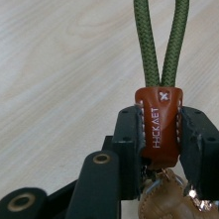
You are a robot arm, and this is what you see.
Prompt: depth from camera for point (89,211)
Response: About 5.1cm.

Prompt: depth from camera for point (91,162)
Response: About 6.8cm.

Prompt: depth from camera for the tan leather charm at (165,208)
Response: About 9.1cm.

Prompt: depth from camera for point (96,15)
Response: About 20.1cm.

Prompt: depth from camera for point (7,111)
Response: About 17.0cm.

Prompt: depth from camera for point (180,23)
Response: About 9.2cm.

